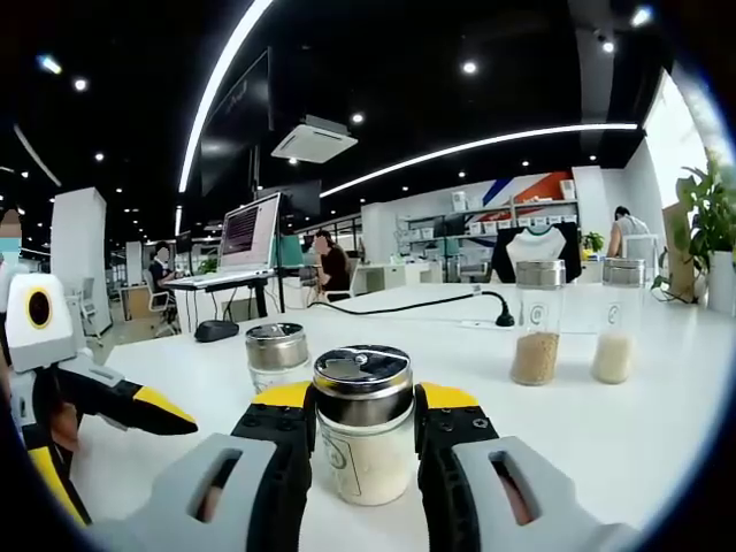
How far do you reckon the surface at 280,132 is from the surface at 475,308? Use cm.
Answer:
Approximately 341.0 cm.
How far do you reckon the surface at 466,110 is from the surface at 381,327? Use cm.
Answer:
Approximately 355.1 cm.
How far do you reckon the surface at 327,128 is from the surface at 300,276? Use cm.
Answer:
Approximately 191.6 cm.
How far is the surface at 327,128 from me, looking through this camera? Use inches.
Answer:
Approximately 103.7 in.
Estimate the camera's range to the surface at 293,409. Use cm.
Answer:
Approximately 7.7 cm.
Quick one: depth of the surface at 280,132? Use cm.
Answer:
Approximately 281.0 cm.
